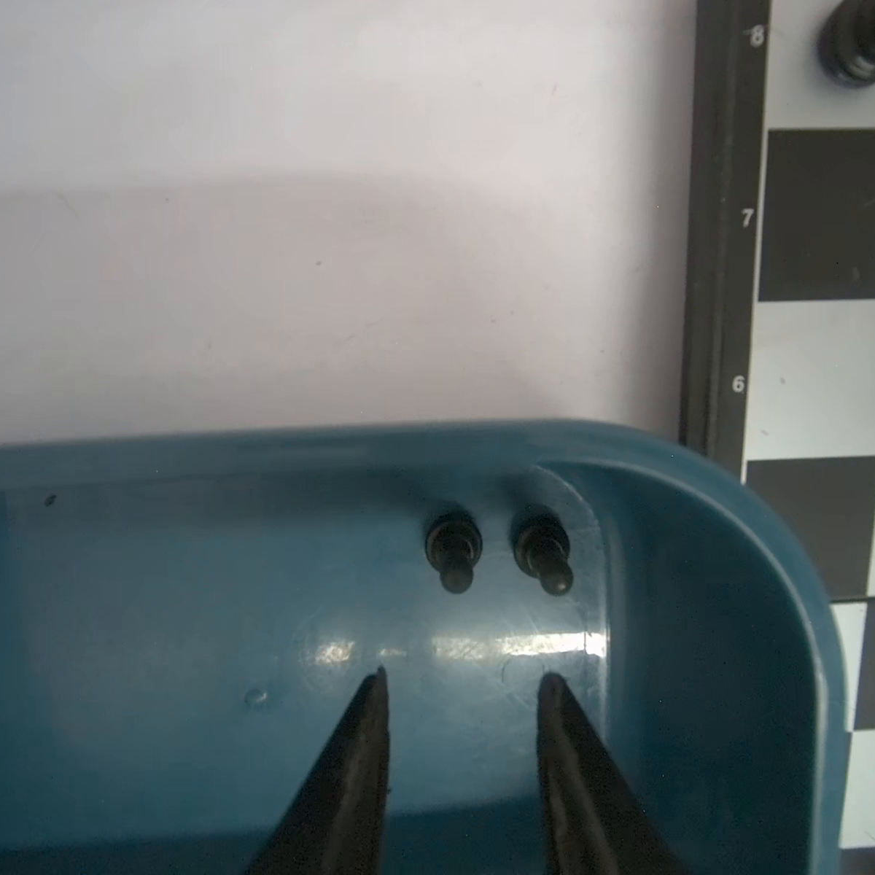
Which side, left or right, should the arm veer to deliberately nudge the blue tray at (80, 636)?
left
To bring the black pawn at (868, 31) to the middle of the view, should the viewport pan left or right?
right
In the camera's view, which way, right or left, should the black pawn at (868, 31) be pushed to move it toward the gripper?
left
